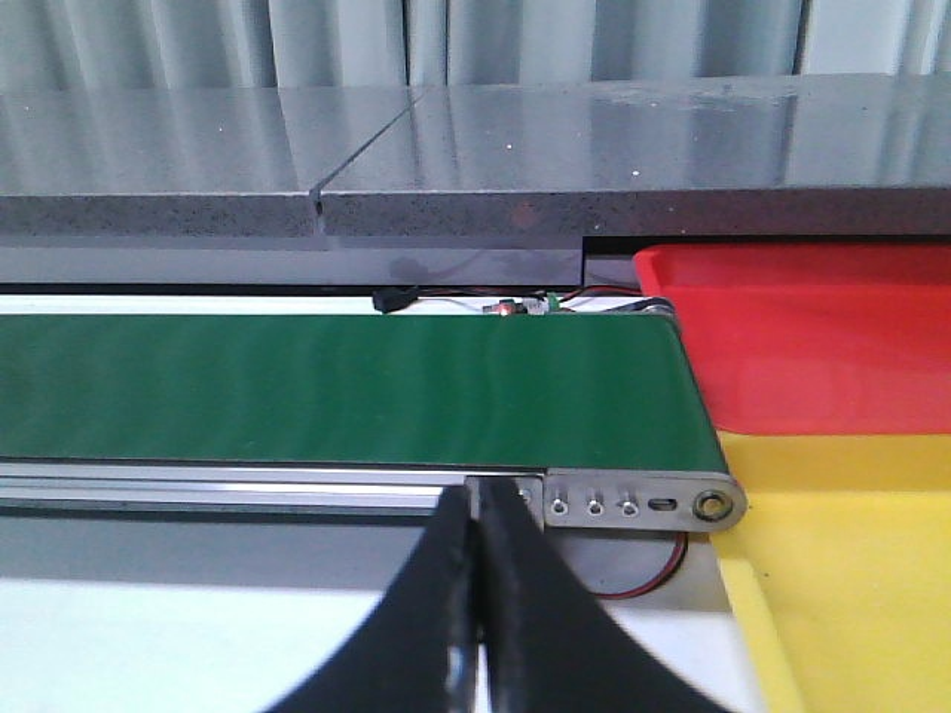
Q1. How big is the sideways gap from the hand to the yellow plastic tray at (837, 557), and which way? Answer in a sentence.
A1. Measured sideways from the fingers, the position of the yellow plastic tray at (837, 557) is 0.168 meters right.

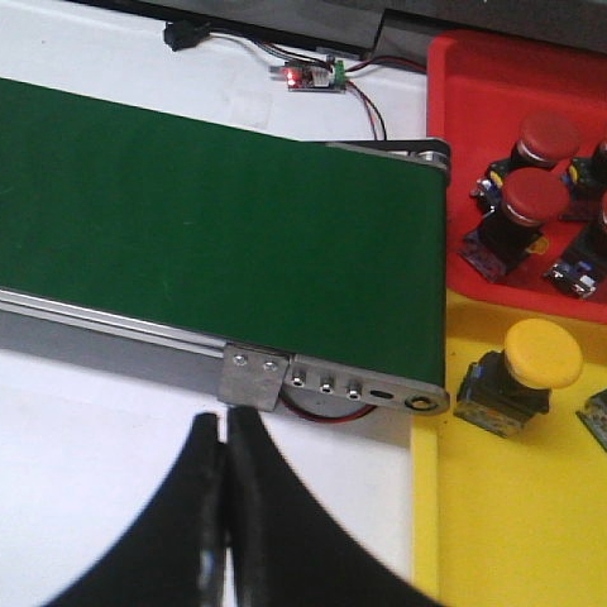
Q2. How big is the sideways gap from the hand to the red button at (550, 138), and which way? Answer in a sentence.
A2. Measured sideways from the fingers, the position of the red button at (550, 138) is 0.200 meters right.

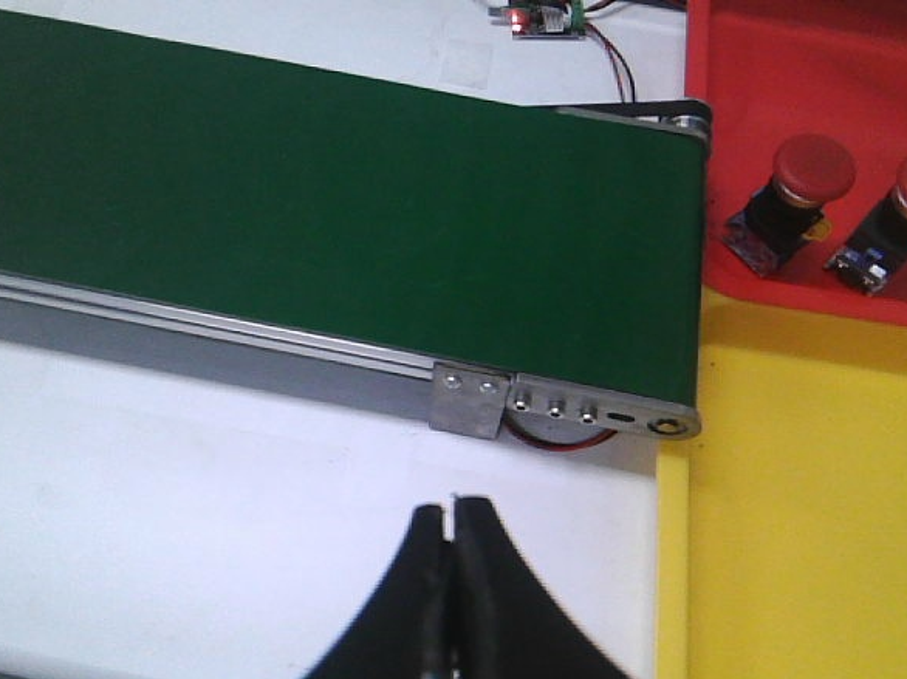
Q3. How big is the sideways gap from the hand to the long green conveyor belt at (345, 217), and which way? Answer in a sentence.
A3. Measured sideways from the fingers, the position of the long green conveyor belt at (345, 217) is 0.050 meters left.

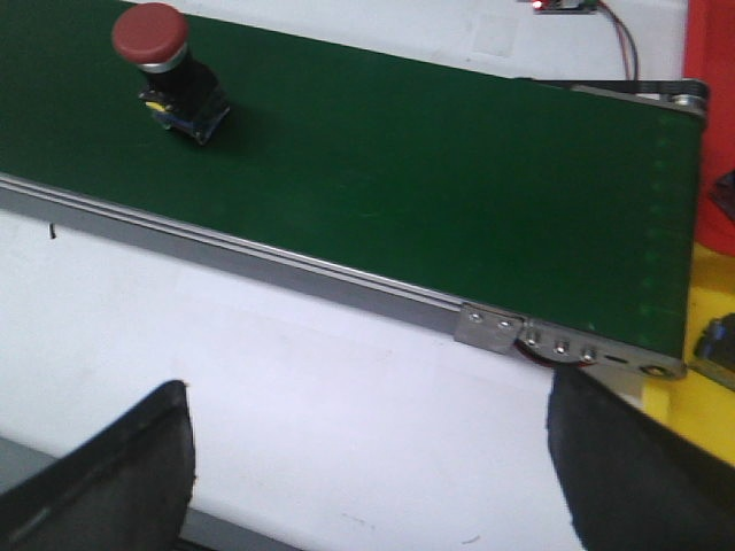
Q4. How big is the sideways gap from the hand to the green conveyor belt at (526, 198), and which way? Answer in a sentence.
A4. Measured sideways from the fingers, the position of the green conveyor belt at (526, 198) is 0.086 meters right.

